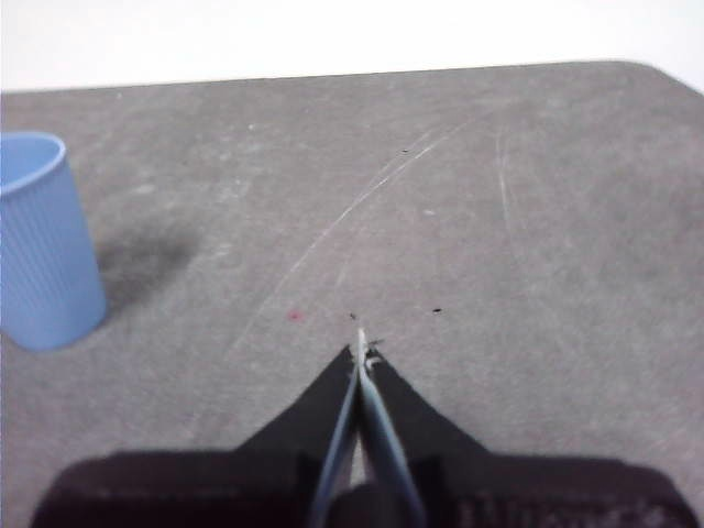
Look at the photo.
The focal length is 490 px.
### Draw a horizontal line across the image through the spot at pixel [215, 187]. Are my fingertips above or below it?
Below

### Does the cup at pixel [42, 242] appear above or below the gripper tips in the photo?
Above

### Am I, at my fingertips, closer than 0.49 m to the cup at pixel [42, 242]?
Yes

